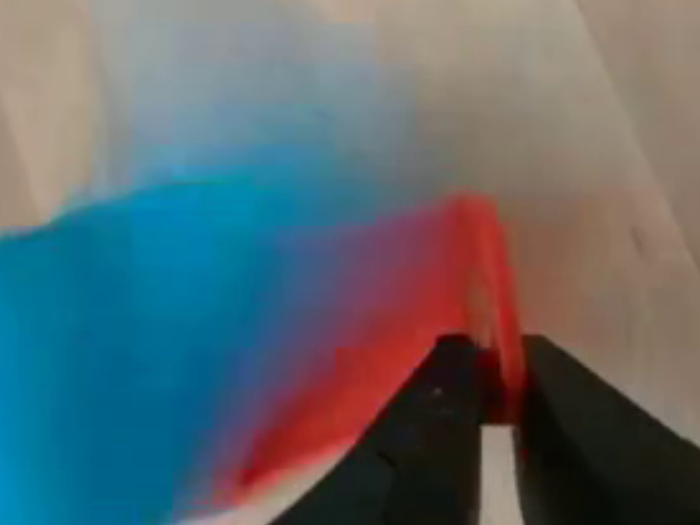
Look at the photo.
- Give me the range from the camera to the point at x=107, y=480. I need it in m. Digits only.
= 0.133
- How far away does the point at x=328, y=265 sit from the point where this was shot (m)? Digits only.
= 0.137
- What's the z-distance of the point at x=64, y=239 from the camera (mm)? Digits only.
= 145
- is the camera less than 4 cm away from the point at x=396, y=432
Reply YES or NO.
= NO.
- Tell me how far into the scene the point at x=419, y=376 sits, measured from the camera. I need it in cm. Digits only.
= 9.1
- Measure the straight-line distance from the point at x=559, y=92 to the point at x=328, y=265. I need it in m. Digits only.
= 0.049
